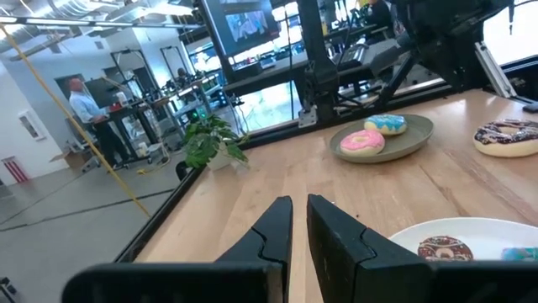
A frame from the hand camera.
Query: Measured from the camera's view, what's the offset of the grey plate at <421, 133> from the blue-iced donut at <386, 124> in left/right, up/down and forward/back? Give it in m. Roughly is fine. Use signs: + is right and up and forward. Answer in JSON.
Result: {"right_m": 0.05, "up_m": -0.02, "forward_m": -0.02}
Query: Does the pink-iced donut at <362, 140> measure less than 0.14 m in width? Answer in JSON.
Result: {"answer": true}
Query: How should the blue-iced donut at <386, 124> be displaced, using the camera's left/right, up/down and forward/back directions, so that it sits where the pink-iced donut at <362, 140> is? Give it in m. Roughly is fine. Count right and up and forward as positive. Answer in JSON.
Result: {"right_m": -0.05, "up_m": -0.03, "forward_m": -0.01}
